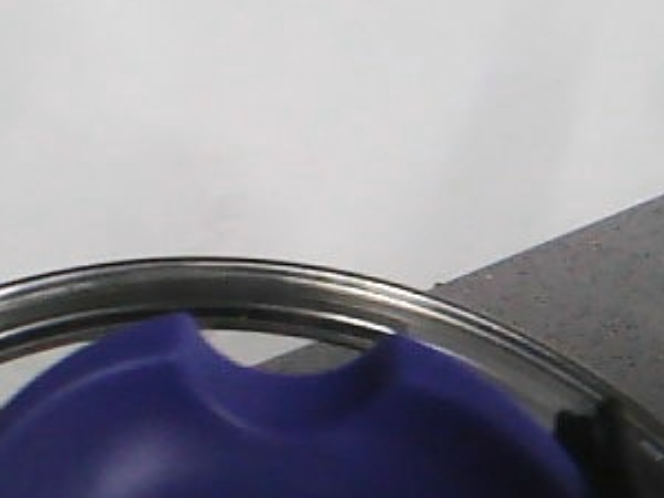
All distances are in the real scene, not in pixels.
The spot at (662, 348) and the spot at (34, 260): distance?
32.0 centimeters
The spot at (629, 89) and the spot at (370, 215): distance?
18.2 centimeters
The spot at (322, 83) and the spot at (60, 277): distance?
32.3 centimeters
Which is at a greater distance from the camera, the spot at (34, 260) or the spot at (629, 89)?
the spot at (629, 89)
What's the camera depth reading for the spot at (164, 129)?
43.9 centimeters
